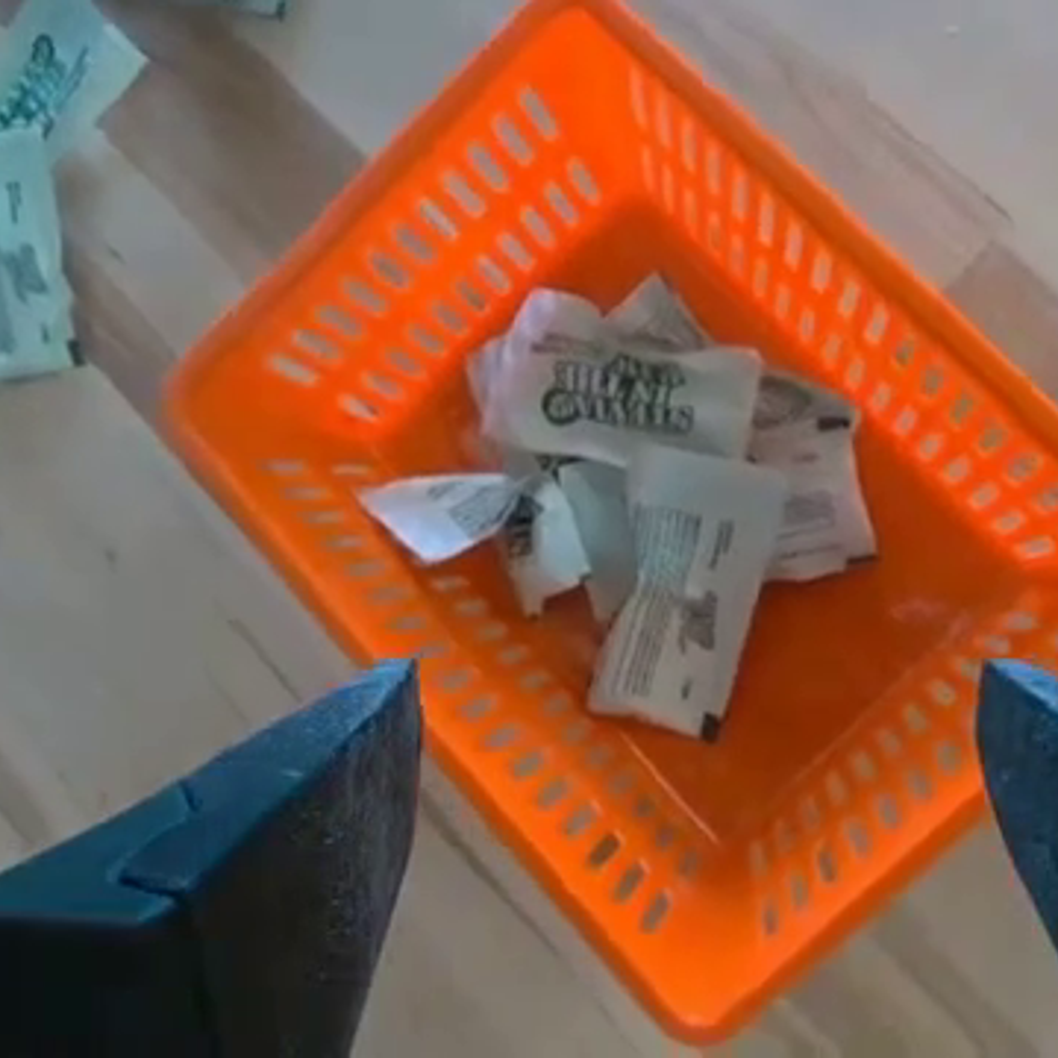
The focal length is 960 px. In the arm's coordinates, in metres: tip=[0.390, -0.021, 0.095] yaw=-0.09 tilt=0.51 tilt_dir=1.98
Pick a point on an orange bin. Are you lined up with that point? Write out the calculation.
Orange bin: pixel (580, 177)
Going straight down, the gripper lands at: (795, 657)
Offset right in the image ≈ -0.043 m
Offset up in the image ≈ 0.105 m
Image right, in the arm's axes = (cos(yaw), sin(yaw)) = (cos(-0.09), sin(-0.09)) = (0.996, -0.090)
Image up, in the arm's axes = (-sin(yaw), cos(yaw)) = (0.090, 0.996)
Move = offset right × image right + offset up × image up = -0.043 × (0.996, -0.090) + 0.105 × (0.090, 0.996) = (-0.033, 0.108) m
Target = tip + move = (0.390, -0.021) + (-0.033, 0.108) = (0.357, 0.087) m
Length of the move = √((-0.033)² + 0.108²) = 0.113 m
Lined up (within 0.02 m)? 0.113 ≥ 0.02, so no
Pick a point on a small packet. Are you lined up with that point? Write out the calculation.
Small packet: pixel (703, 501)
Going straight down, the gripper lands at: (795, 657)
Offset right in the image ≈ -0.016 m
Offset up in the image ≈ 0.033 m
Image right, in the arm's axes = (cos(yaw), sin(yaw)) = (cos(-0.09), sin(-0.09)) = (0.996, -0.090)
Image up, in the arm's axes = (-sin(yaw), cos(yaw)) = (0.090, 0.996)
Move = offset right × image right + offset up × image up = -0.016 × (0.996, -0.090) + 0.033 × (0.090, 0.996) = (-0.013, 0.034) m
Target = tip + move = (0.390, -0.021) + (-0.013, 0.034) = (0.377, 0.013) m
Length of the move = √((-0.013)² + 0.034²) = 0.036 m
Lined up (within 0.02 m)? 0.036 ≥ 0.02, so no
